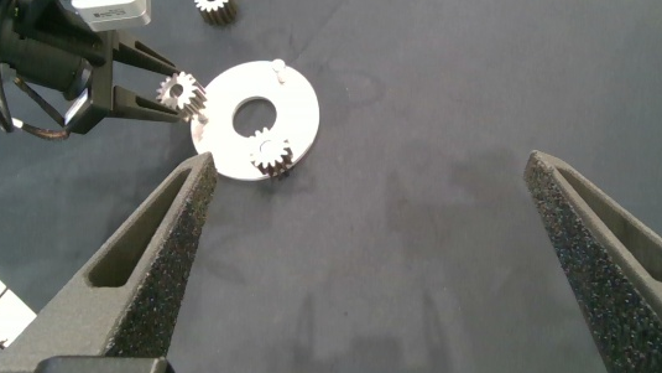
(1) Guess how far the disc is from the lens. Answer in a sentence.
Solution: From the viewpoint of this photo, the disc is 16.5 in away.
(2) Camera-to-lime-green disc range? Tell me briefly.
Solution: No lime-green disc in view, so I can't say.
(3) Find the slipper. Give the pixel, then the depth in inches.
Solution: I can't answer that: there isn't a slipper in the photo.
